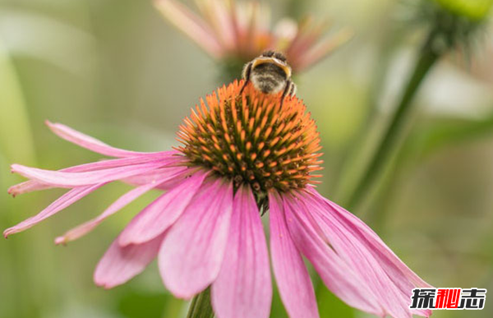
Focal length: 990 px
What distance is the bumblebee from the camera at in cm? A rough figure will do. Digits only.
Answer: 22
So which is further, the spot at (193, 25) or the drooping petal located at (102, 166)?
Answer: spot at (193, 25)
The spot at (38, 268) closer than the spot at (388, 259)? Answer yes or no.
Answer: No.
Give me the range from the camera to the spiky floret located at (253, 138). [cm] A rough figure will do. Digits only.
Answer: 23
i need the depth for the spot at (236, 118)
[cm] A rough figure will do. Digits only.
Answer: 23
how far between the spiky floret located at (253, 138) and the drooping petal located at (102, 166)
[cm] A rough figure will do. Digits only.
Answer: 3
